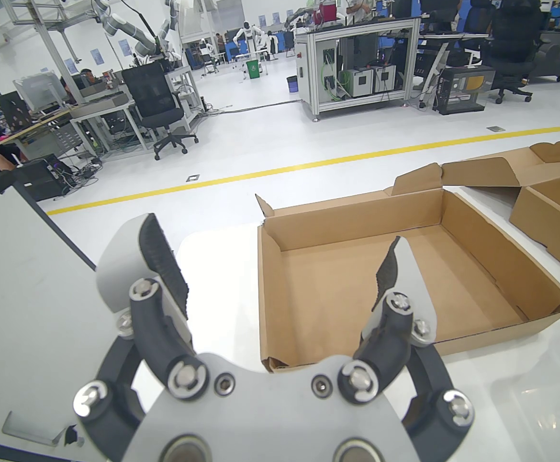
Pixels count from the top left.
* **pixel (465, 111) z distance from camera:** 8.0 feet
* **pixel (160, 105)/pixel (301, 171) closer to camera:** Pixel (301, 171)
* **pixel (174, 80) depth value:** 11.1 feet
